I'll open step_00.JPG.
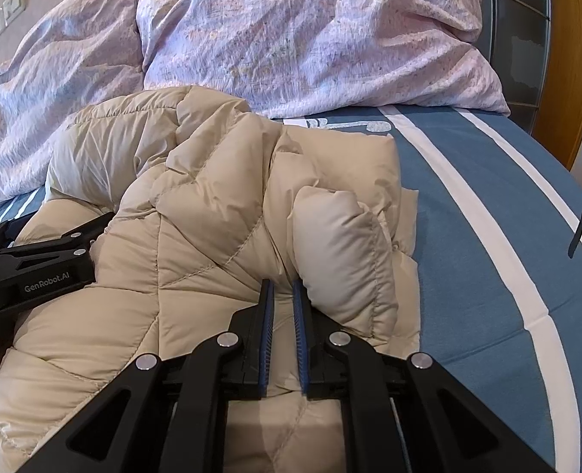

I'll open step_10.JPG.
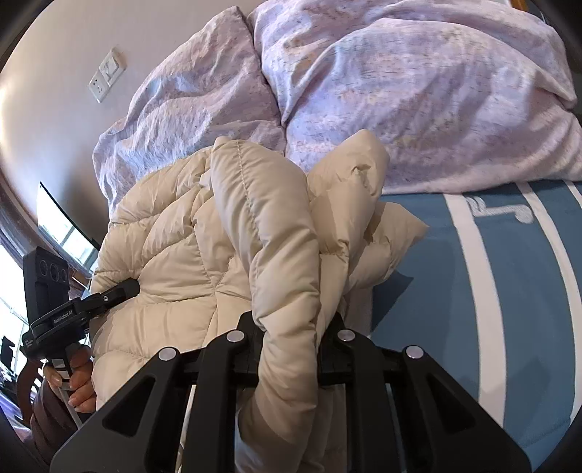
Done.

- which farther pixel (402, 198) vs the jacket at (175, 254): pixel (402, 198)
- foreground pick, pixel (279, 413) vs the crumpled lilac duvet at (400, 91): pixel (279, 413)
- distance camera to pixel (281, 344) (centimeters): 6.3
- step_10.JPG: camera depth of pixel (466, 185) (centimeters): 21.3
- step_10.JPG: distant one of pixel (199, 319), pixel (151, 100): pixel (151, 100)
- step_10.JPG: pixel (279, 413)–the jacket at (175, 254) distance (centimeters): 12.1
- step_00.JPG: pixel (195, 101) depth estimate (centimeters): 12.6
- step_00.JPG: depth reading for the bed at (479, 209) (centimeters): 17.6
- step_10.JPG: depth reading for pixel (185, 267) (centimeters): 13.7
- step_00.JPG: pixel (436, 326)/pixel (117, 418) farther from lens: pixel (436, 326)
